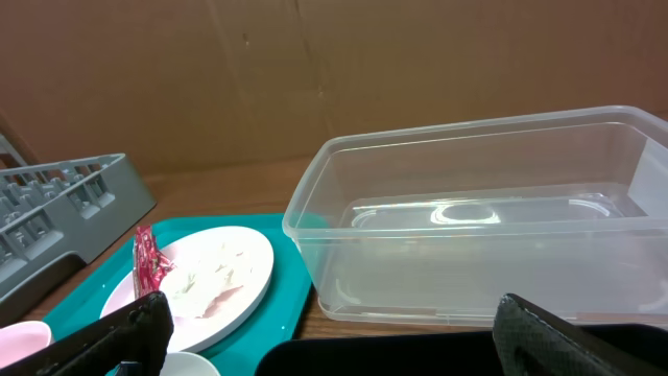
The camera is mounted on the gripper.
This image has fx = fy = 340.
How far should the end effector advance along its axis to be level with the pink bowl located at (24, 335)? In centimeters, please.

16.0 cm

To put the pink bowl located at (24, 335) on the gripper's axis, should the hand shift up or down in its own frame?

down

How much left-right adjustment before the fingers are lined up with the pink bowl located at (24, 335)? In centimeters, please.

left: 29.6 cm

